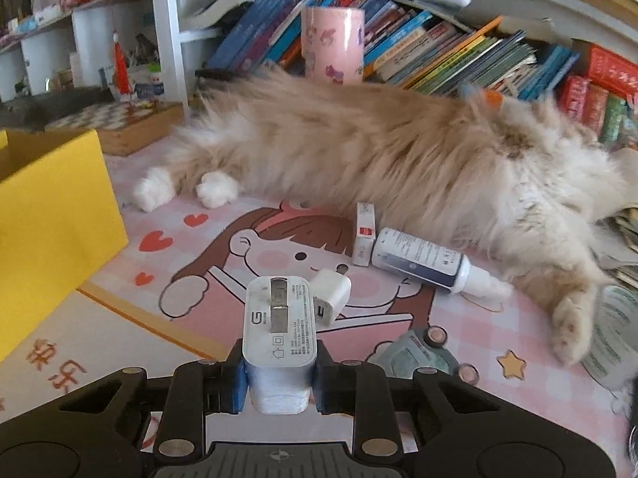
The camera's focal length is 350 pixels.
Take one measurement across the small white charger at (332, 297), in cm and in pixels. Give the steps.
Actual size ≈ 3.4 cm
Edge pixels: (327, 269), (336, 317)
Size in pixels = √((336 - 327)² + (317 - 269)²) = 49 px
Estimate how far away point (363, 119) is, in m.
0.29
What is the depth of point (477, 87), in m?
0.37
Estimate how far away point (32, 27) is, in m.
0.71
